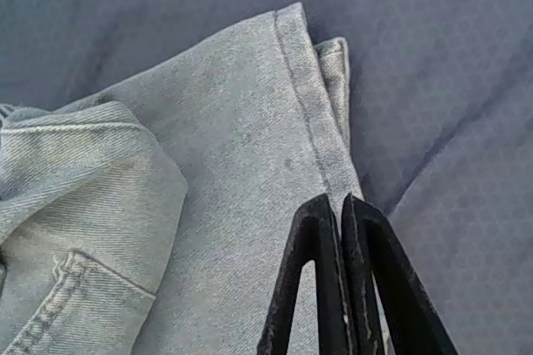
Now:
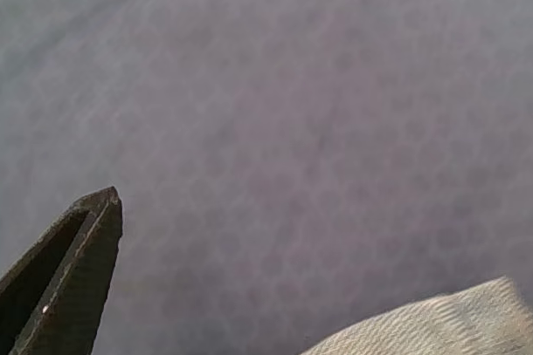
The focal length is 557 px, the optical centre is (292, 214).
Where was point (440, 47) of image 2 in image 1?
out of view
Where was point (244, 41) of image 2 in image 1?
out of view
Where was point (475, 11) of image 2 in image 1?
out of view
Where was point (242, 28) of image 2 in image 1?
out of view
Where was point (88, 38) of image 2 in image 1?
out of view
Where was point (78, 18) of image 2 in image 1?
out of view
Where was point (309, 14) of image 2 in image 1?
out of view
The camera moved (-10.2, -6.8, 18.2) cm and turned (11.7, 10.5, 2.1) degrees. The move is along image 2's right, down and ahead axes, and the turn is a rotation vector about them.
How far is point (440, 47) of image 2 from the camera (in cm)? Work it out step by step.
Same point in image 1: out of view, so can't triangulate
Estimated depth ≈ 16.1 cm
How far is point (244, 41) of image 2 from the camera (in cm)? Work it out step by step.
Same point in image 1: out of view, so can't triangulate
Estimated depth ≈ 16.8 cm
